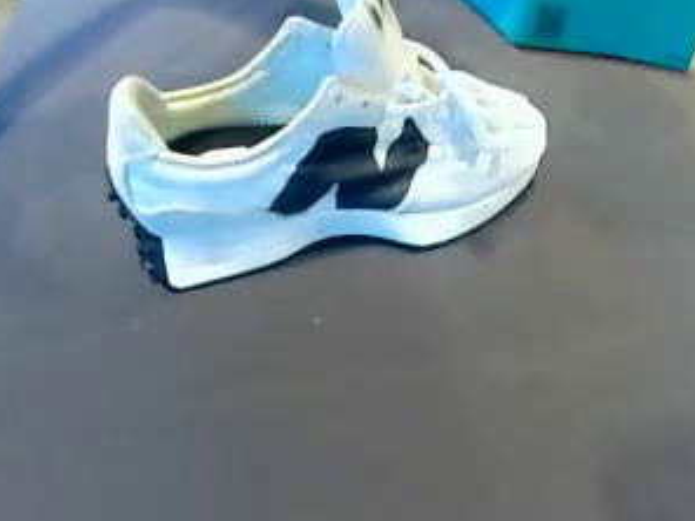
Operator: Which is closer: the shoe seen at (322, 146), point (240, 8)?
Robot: The shoe seen at (322, 146)
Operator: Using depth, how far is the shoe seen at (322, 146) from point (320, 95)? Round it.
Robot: 3cm
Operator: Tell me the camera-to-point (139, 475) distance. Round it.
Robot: 22cm
